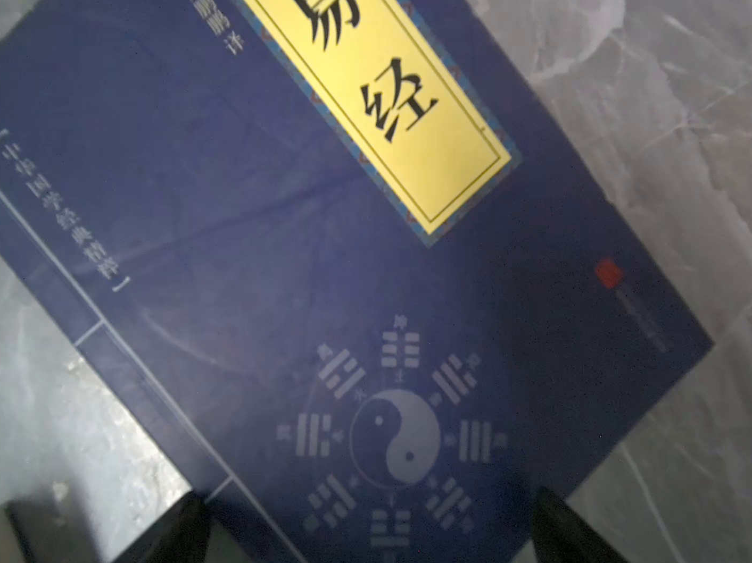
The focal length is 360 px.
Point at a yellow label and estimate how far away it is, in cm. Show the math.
Position in the image: (371, 67)
Edges: (333, 115), (428, 42)
Apparent span = √((428 − 333)² + (115 − 42)²) = 120 px
Real span ≈ 3.8 cm
Depth = focal length × real span ÷ apparent span = 360 × 3.8 ÷ 120 = 11.4 cm
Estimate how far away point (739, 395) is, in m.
0.12
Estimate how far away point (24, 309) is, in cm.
9.6
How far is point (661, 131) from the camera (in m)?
0.12
